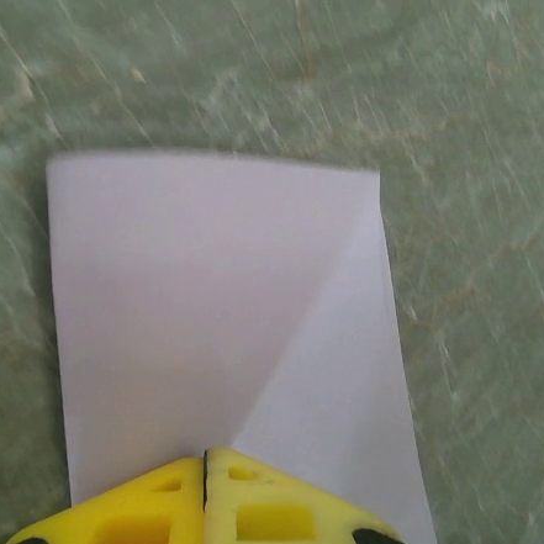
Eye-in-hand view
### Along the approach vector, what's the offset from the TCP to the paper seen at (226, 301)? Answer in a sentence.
Ignoring sideways offset, the paper seen at (226, 301) is ahead of the fingertips along the gripper's axis by 2.6 cm.

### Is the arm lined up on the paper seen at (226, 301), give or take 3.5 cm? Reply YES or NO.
YES

